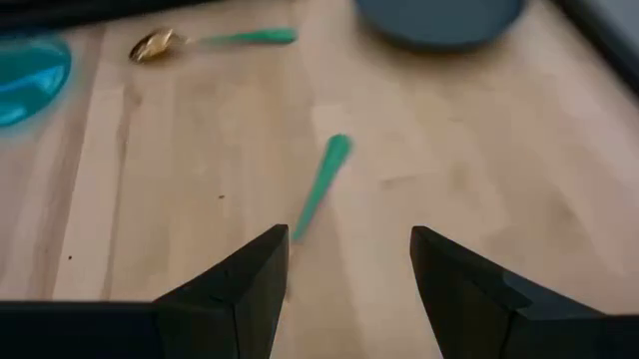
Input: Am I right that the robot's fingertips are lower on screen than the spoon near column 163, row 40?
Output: Yes.
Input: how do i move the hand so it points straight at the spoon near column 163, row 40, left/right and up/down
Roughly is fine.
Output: Shift 20 centimeters left and 8 centimeters up.
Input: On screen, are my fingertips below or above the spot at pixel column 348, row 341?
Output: The fingertips appear above the spot at pixel column 348, row 341 in the image.
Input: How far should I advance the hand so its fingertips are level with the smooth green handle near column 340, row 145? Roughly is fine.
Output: The smooth green handle near column 340, row 145: 20 centimeters.
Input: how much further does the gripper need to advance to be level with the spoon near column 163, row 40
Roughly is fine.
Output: Close to 32 centimeters.
